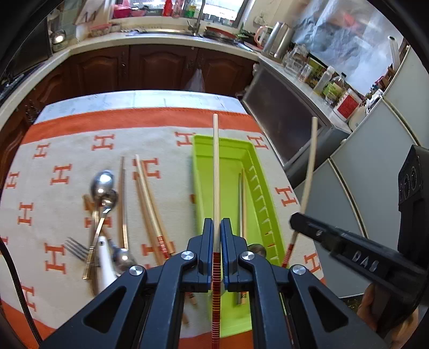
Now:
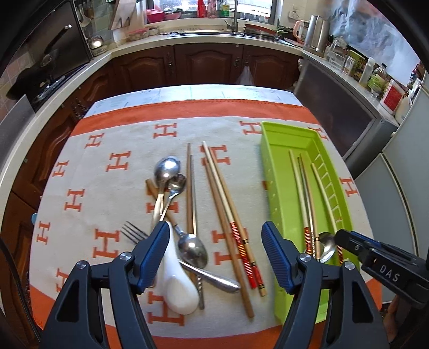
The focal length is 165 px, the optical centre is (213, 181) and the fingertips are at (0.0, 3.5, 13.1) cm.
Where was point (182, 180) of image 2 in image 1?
[113, 196]
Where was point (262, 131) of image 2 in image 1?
[193, 144]
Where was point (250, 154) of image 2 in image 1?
[181, 167]
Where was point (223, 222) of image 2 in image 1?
[151, 236]
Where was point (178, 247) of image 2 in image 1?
[113, 260]
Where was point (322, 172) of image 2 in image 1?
[254, 184]
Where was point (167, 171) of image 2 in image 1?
[101, 186]
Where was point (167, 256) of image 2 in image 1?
[105, 268]
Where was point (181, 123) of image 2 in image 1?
[119, 134]
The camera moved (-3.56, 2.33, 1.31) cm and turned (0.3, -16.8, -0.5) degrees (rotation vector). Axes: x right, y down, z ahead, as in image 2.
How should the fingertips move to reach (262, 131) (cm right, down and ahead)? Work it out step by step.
Same point in image 1: (193, 144)
Lens distortion: too large to triangulate
Depth by eye ≈ 24.7 cm
Right of the camera ≈ 7.9 cm
Down from the camera ≈ -8.1 cm
From the fingertips = (right, down, depth) - fingertips = (7.9, -8.1, 24.7) - (0.0, 3.5, 13.1) = (7.9, -11.6, 11.6) cm
Would the fingertips close on that exact spot? no
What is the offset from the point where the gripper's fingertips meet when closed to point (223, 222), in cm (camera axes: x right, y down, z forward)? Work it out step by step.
Same point in image 1: (151, 236)
Lens distortion: too large to triangulate
Depth by eye ≈ 20.9 cm
Right of the camera = (x - centre x) × depth / focal length = (223 - 213) × 20.9 / 165 = 1.3 cm
Down from the camera = (y - centre y) × depth / focal length = (222 - 181) × 20.9 / 165 = 5.2 cm
From the fingertips = (right, down, depth) - fingertips = (1.3, 5.2, 20.9) - (0.0, 3.5, 13.1) = (1.3, 1.7, 7.8) cm
Would the fingertips close on that exact spot? no
